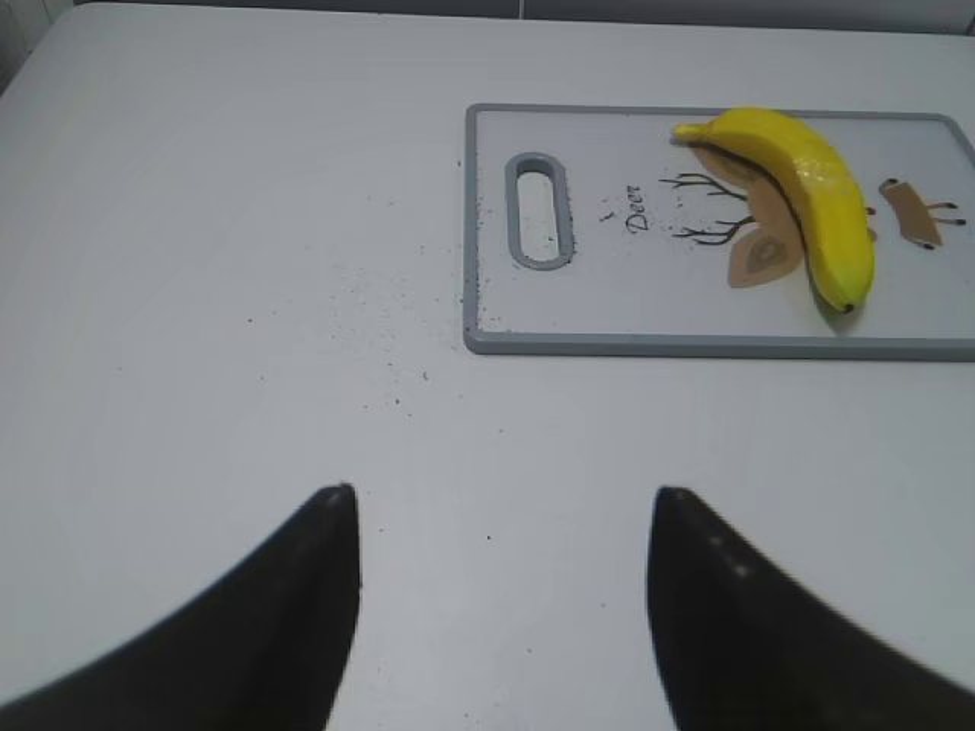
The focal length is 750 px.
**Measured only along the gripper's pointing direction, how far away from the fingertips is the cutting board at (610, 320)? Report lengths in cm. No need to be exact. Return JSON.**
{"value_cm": 30}

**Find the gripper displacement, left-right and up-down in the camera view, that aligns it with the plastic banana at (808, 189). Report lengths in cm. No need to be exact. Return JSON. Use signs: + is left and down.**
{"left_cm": -19, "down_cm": 0}

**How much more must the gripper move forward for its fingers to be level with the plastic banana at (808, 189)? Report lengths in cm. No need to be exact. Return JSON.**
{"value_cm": 36}

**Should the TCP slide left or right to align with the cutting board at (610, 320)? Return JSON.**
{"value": "right"}

